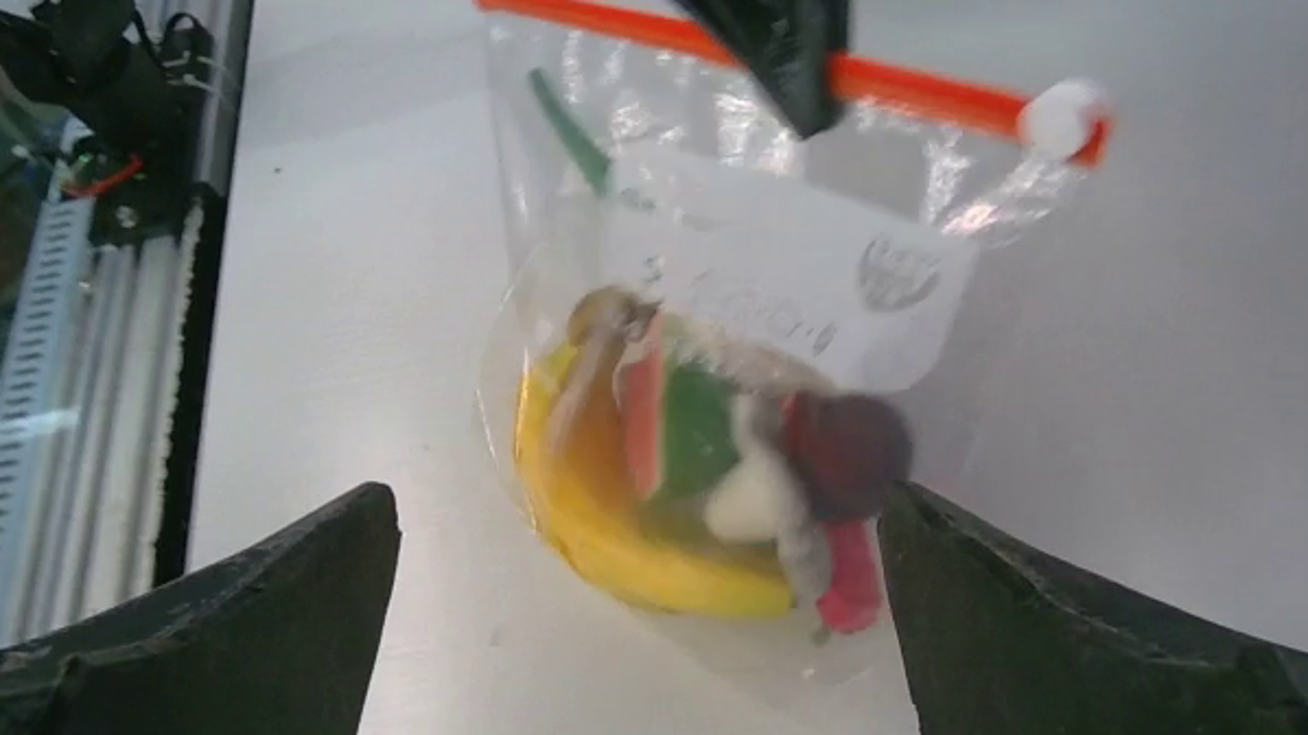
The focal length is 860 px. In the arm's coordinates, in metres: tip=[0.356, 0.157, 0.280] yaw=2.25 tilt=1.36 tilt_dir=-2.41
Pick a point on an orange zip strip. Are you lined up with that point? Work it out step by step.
Orange zip strip: pixel (985, 110)
Spot straight below the gripper: (771, 702)
Offset right in the picture ≈ 0.083 m
Offset up in the picture ≈ 0.111 m
Picture right, in the arm's axes = (cos(yaw), sin(yaw)) = (cos(2.25), sin(2.25)) = (-0.628, 0.778)
Picture up, in the arm's axes = (-sin(yaw), cos(yaw)) = (-0.778, -0.628)
Move = offset right * picture right + offset up * picture up = 0.083 * (-0.628, 0.778) + 0.111 * (-0.778, -0.628) = (-0.138, -0.005) m
Goal = tip + move = (0.356, 0.157) + (-0.138, -0.005) = (0.218, 0.152) m
Distance to move = sqrt((-0.138)^2 + (-0.005)^2) = 0.138 m
Lined up (within 0.02 m)? 0.138 >= 0.02, so no
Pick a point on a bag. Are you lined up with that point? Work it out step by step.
Bag: pixel (757, 320)
Spot straight below the gripper: (771, 702)
Offset right in the picture ≈ 0.018 m
Offset up in the picture ≈ 0.099 m
Picture right, in the arm's axes = (cos(yaw), sin(yaw)) = (cos(2.25), sin(2.25)) = (-0.628, 0.778)
Picture up, in the arm's axes = (-sin(yaw), cos(yaw)) = (-0.778, -0.628)
Move = offset right * picture right + offset up * picture up = 0.018 * (-0.628, 0.778) + 0.099 * (-0.778, -0.628) = (-0.088, -0.048) m
Goal = tip + move = (0.356, 0.157) + (-0.088, -0.048) = (0.268, 0.109) m
Distance to move = sqrt((-0.088)^2 + (-0.048)^2) = 0.100 m
Lined up (within 0.02 m)? 0.100 >= 0.02, so no
